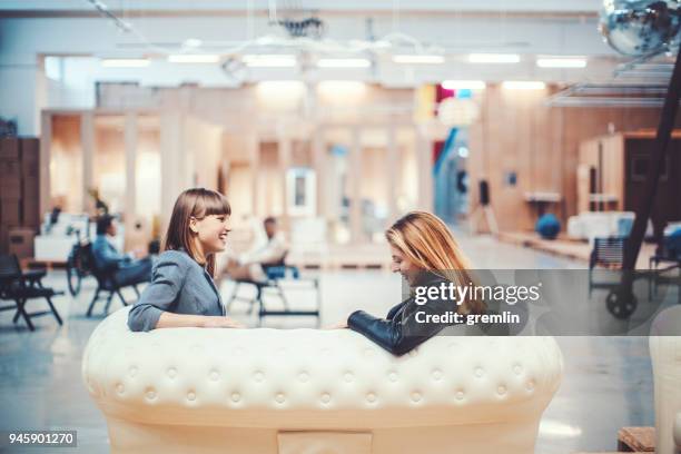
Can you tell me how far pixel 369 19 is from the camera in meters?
14.3

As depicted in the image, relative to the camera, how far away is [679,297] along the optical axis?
900 centimetres

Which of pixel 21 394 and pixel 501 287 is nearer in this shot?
pixel 501 287

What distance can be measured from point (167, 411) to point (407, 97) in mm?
14961

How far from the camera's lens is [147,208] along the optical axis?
12.6 m

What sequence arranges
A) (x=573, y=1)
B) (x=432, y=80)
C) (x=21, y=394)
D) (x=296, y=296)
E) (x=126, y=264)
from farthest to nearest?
1. (x=432, y=80)
2. (x=573, y=1)
3. (x=296, y=296)
4. (x=126, y=264)
5. (x=21, y=394)

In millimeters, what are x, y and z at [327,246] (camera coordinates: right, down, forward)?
(-258, 393, 14898)

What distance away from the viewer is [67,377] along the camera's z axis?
17.2 ft

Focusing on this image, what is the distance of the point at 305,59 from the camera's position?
14.2 m

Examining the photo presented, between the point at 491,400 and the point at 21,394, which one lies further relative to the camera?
the point at 21,394

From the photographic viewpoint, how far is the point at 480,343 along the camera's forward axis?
2373mm

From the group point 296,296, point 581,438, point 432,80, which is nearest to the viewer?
point 581,438

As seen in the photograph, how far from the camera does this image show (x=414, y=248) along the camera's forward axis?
96.2 inches

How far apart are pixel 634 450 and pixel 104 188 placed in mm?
9502

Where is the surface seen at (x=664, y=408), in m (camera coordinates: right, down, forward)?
(1.16, 0.65, 2.65)

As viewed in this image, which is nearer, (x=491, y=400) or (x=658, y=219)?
(x=491, y=400)

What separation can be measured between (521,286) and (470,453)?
601 mm

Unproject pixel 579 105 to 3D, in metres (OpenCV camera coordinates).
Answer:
(6.43, -3.28, 19.92)

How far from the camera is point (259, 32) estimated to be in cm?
1391

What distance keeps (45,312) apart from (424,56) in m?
8.39

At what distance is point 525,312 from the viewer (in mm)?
2518

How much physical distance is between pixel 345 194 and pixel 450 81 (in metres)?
3.14

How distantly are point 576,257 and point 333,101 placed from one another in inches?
261
